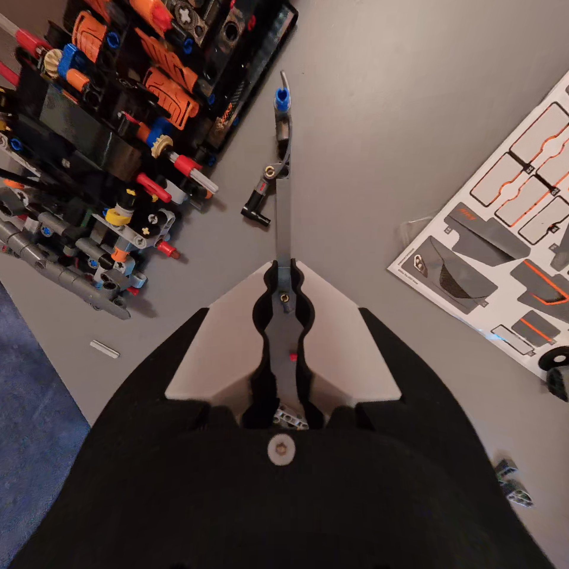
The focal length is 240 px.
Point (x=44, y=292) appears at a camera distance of 185 millimetres.
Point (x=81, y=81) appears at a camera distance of 109 millimetres.
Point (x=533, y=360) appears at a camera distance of 161 millimetres.
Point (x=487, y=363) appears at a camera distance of 167 millimetres.
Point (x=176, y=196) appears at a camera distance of 130 millimetres.
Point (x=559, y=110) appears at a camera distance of 112 millimetres.
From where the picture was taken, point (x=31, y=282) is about 183 millimetres away.
